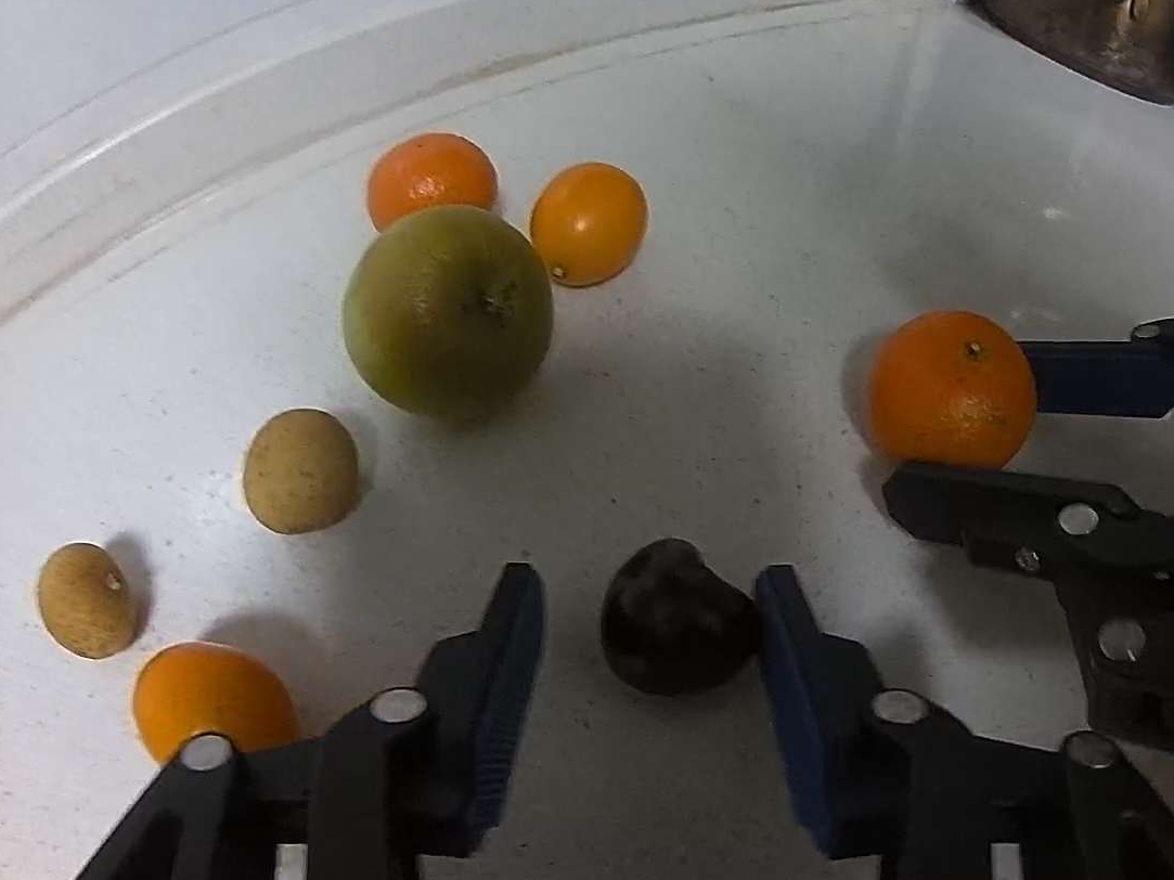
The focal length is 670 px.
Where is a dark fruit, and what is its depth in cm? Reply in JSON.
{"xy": [675, 628], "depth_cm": 10.6}
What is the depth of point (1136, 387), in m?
0.124
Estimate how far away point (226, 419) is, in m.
0.157
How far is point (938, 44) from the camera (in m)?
0.346
